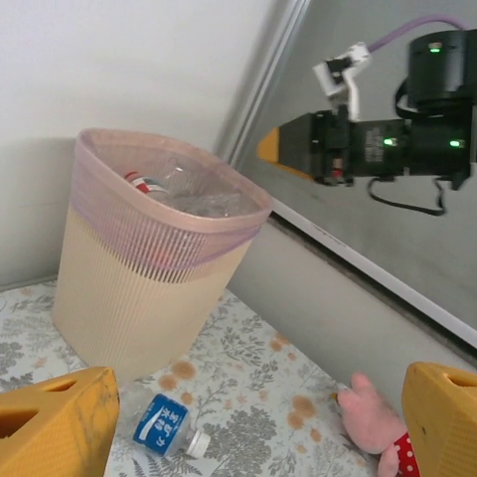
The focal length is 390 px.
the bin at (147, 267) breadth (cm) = 24.2
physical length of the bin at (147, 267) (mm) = 364
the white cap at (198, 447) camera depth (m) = 0.484
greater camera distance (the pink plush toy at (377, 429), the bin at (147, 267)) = pink plush toy
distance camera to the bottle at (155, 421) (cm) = 47.3
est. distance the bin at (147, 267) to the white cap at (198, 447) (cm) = 23.5
